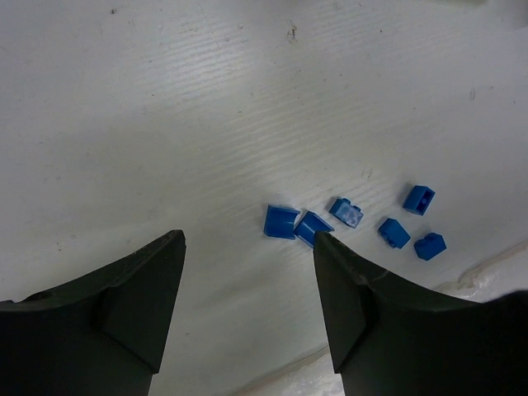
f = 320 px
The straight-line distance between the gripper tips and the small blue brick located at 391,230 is 9 cm.
